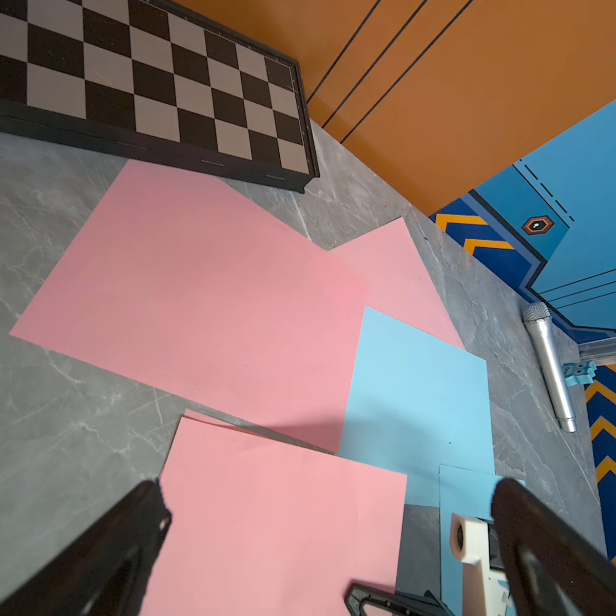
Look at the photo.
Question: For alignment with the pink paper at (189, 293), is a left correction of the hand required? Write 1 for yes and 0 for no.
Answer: 1

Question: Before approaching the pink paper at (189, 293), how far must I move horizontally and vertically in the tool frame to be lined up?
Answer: The alignment correction needed for the pink paper at (189, 293) in the gripper's own frame is 13.2 cm left and 5.0 cm down.

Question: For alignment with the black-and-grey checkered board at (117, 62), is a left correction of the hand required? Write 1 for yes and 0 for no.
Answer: 1

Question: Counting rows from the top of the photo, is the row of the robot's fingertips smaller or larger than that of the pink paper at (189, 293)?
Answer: The row number is larger for the robot's fingertips.

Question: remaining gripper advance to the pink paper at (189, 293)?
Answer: About 22.8 cm.

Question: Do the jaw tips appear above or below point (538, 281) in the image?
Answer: The jaw tips appear below point (538, 281) in the image.

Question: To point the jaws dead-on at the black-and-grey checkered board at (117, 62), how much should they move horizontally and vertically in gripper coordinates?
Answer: It's 18.5 cm left and 12.7 cm up in the gripper's frame.

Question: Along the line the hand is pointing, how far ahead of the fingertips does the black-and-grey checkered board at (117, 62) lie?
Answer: Looks like 29.4 cm.

